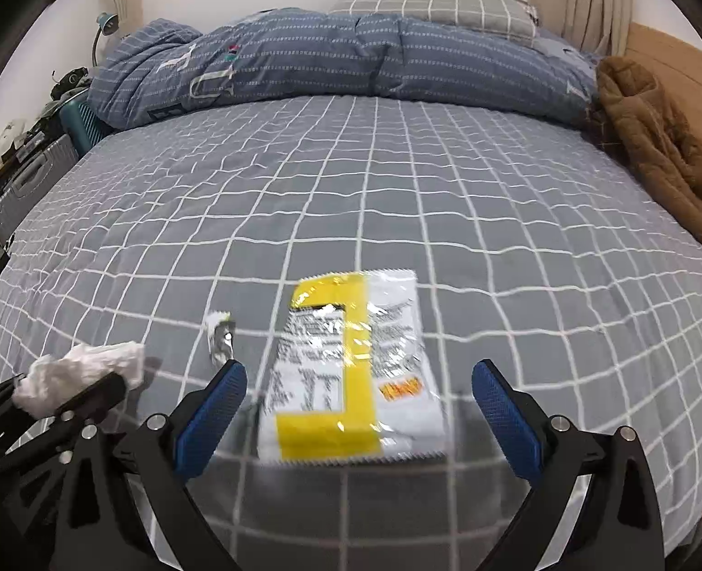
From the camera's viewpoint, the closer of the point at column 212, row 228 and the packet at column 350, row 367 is the packet at column 350, row 367.
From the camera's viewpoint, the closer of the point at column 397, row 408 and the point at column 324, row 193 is the point at column 397, row 408.
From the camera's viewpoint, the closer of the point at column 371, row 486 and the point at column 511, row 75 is the point at column 371, row 486.
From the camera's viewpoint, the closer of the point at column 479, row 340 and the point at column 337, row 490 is the point at column 337, row 490.
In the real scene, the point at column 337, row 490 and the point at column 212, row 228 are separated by 9 inches, point to point.
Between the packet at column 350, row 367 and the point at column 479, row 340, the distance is 3 inches.
